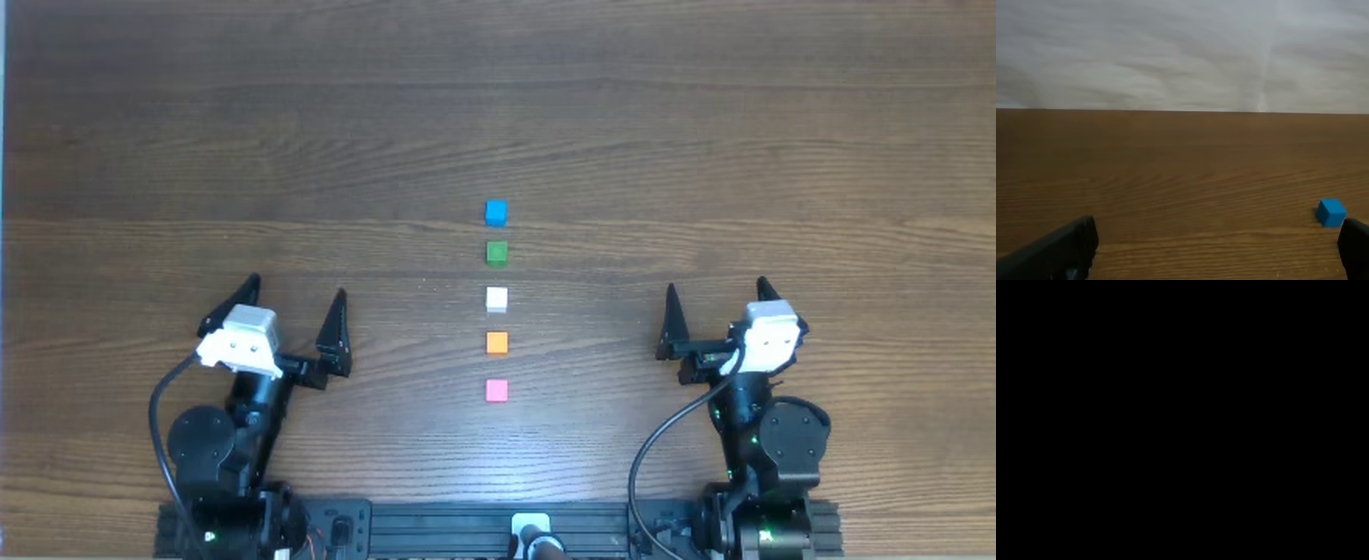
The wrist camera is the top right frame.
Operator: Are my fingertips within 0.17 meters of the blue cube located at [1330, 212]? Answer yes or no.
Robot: no
